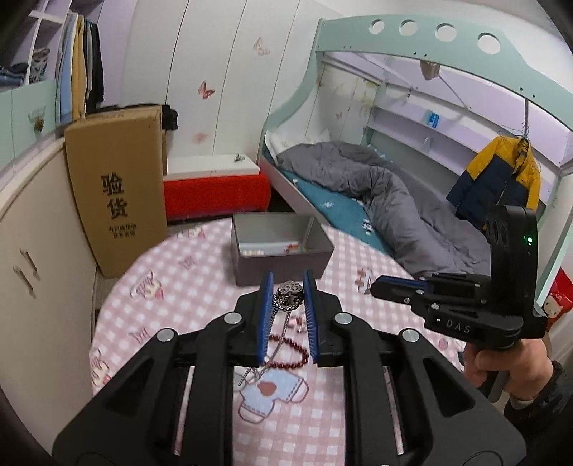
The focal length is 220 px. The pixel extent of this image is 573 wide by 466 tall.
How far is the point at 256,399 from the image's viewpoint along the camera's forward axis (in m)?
0.183

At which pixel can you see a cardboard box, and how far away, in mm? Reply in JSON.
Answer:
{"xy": [118, 186], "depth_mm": 726}

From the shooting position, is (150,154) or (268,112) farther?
(268,112)

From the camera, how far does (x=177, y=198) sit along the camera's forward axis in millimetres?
1263

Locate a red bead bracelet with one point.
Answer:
[290,354]

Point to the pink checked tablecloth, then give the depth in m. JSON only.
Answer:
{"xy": [178, 305], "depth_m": 0.260}

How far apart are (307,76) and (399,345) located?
6.170 feet

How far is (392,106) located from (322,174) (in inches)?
49.68

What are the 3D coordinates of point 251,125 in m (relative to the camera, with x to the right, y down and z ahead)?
(-0.286, -0.743, 1.582)

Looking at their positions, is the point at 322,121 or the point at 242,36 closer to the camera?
the point at 242,36

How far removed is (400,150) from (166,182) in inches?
78.61

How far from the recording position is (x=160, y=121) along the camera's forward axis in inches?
32.32

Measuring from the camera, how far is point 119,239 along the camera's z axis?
847mm

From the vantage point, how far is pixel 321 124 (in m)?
1.855

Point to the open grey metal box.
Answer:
[279, 251]

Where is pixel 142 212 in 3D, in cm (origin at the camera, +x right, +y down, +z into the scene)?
(-66.8, -4.4, 85.5)

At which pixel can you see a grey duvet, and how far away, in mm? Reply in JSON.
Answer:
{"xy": [376, 200], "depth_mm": 1173}

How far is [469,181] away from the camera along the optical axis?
1115mm

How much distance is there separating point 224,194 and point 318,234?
1174 millimetres

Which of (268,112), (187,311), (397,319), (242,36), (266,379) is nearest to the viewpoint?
(266,379)

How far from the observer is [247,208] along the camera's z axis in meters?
1.603

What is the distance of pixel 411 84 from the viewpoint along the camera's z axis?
1488 millimetres
